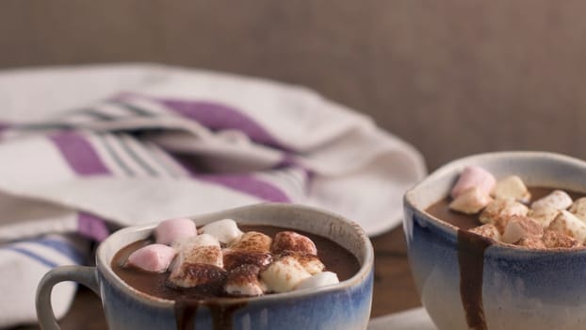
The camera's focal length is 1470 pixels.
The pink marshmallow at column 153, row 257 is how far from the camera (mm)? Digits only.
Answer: 552
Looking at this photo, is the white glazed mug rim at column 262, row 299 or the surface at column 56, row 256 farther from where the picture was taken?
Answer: surface at column 56, row 256
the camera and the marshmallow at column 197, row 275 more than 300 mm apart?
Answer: Yes
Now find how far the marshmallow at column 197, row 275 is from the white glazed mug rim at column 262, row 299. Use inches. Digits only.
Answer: 1.3
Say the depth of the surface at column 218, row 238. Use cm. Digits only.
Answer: 57.6
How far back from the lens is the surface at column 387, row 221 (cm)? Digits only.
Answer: 81.8
